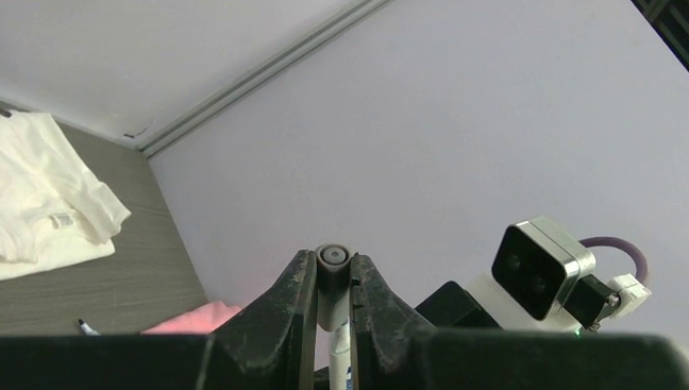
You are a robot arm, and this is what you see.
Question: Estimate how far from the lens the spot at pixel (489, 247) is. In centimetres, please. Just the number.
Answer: 78.9

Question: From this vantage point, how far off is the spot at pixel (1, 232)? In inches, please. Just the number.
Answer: 19.2

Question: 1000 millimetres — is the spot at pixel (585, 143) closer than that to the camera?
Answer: yep

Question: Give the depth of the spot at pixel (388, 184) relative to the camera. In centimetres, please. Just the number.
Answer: 84.7

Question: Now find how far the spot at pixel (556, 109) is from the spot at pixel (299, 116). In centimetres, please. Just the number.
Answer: 46.7

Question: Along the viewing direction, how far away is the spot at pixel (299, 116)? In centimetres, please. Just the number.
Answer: 90.7

